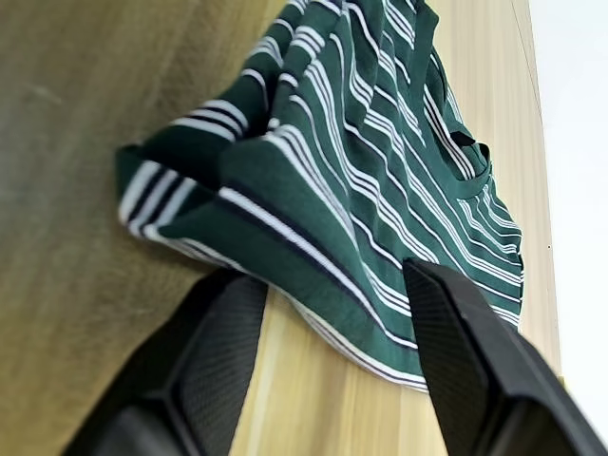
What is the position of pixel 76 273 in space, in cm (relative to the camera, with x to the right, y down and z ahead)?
(-6.1, 0.8, 7.6)

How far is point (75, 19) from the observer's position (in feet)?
0.258

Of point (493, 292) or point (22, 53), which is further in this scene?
point (493, 292)

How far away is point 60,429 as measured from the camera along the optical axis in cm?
7.1

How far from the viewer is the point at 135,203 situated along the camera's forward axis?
0.256ft

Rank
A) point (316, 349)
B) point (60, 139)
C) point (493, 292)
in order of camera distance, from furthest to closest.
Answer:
point (493, 292)
point (316, 349)
point (60, 139)

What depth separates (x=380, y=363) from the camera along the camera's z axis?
152 millimetres

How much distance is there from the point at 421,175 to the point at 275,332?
6.09 inches

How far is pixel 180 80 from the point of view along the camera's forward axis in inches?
3.78

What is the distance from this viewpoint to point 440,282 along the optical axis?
74 millimetres

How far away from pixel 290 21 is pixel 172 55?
4.6cm

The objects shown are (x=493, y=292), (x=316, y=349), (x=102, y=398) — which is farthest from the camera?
(x=493, y=292)

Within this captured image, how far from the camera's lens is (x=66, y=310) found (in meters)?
0.074

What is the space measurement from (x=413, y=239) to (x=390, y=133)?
2.66 inches

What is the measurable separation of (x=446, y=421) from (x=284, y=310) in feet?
0.218

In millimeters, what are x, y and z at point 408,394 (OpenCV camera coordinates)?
(64, 96, 184)

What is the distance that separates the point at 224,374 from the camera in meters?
0.070

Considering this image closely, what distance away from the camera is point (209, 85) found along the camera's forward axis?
0.102 metres

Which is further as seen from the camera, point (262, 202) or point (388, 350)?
point (388, 350)

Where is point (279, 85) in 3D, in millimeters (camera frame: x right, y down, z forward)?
(-9, -53, 97)

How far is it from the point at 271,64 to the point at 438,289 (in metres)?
0.089

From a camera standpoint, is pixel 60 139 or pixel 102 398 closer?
pixel 102 398

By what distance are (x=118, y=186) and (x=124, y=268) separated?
23mm
